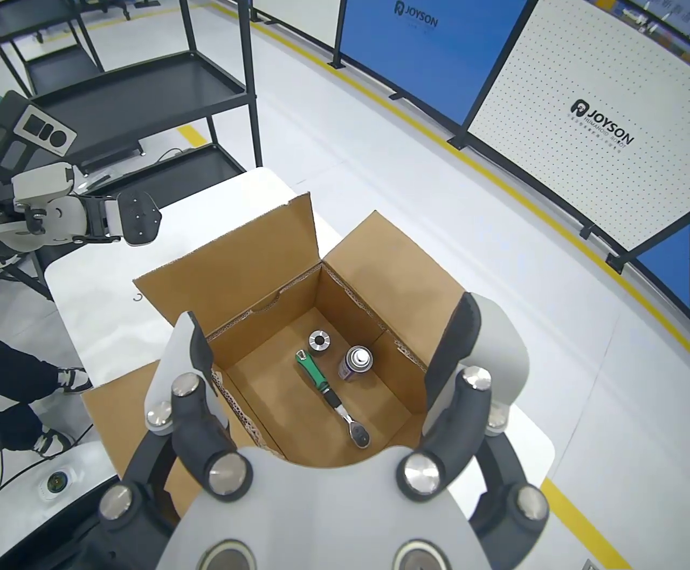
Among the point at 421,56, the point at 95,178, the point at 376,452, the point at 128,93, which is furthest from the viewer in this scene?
the point at 421,56

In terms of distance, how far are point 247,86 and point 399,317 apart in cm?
79.0

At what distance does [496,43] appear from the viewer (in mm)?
1558

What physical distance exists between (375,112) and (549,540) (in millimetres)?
2831

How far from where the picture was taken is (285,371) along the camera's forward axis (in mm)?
485

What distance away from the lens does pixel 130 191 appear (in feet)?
0.909

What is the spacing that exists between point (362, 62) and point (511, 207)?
1.935m

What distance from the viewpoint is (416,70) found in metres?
2.035

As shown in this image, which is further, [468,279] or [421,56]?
[421,56]

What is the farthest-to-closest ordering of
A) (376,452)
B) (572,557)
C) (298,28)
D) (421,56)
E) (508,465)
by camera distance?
(298,28), (421,56), (572,557), (376,452), (508,465)

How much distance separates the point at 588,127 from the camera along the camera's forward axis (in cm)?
146.0

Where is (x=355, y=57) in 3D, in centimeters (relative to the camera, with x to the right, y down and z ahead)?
(16.7, -224.2, 234.6)

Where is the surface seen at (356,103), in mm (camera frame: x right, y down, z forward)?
(159, -1625, 2184)

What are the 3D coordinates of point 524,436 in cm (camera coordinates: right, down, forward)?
(36.3, 28.3, 49.5)

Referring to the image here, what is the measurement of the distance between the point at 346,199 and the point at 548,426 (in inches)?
60.94

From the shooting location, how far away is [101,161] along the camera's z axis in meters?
1.375

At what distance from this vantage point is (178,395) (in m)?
0.076

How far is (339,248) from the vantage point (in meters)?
0.431

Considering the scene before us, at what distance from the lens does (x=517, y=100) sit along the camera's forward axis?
5.444 ft

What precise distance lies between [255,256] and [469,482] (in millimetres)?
515

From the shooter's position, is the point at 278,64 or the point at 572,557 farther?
the point at 278,64

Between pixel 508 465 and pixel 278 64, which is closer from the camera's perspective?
pixel 508 465

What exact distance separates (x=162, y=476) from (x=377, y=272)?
0.365 meters
